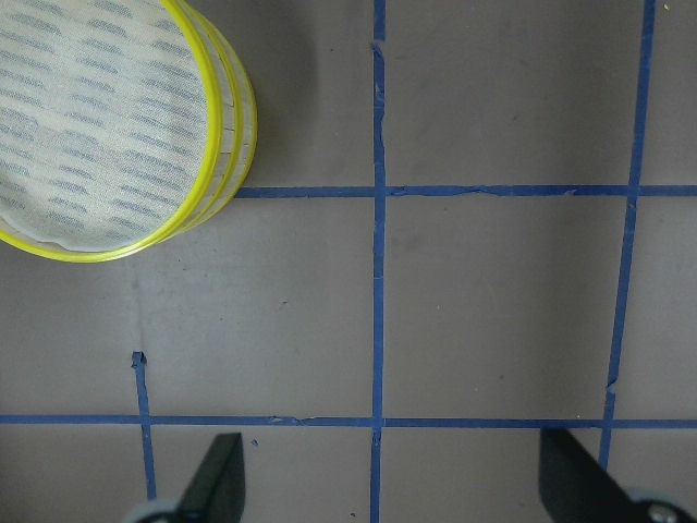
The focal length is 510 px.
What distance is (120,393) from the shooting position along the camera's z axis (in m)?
0.530

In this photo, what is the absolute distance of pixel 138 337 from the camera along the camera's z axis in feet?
1.694

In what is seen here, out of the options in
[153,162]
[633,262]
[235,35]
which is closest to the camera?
[153,162]

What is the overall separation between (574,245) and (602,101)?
13.3 centimetres

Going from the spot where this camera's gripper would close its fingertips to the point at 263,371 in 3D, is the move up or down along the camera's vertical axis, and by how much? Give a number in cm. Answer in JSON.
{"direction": "down", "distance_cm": 5.5}

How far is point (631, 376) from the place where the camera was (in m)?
0.507

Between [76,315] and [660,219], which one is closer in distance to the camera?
[660,219]

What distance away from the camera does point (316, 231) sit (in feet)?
1.604

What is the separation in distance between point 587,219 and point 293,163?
28.2 cm

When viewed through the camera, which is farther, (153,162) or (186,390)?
(186,390)

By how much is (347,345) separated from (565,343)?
0.217m

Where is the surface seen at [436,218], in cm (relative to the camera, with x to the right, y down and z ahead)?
(8.1, -4.1, 48.3)

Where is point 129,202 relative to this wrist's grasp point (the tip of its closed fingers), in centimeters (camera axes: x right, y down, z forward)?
(-18.6, -10.4, 23.8)

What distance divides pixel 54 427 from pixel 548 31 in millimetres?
629

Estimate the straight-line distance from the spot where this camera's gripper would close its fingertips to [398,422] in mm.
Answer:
384

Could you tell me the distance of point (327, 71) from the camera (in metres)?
0.459

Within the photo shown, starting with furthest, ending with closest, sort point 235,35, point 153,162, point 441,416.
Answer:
point 441,416 → point 235,35 → point 153,162

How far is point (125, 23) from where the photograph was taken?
0.373m

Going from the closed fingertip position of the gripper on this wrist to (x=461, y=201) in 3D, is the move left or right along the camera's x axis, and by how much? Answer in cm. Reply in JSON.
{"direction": "right", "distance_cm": 9.2}

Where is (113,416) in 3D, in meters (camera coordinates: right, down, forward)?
(-0.251, 0.164, 0.535)

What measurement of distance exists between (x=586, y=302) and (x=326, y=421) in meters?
0.287

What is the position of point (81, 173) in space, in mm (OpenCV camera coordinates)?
(-211, -69, 396)

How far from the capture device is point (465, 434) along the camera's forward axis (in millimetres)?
526

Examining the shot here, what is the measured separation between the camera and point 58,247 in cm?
38.8

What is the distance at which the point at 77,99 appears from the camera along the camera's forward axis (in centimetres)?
38.5

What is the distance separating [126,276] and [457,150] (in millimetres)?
344

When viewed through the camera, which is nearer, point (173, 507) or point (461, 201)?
point (461, 201)
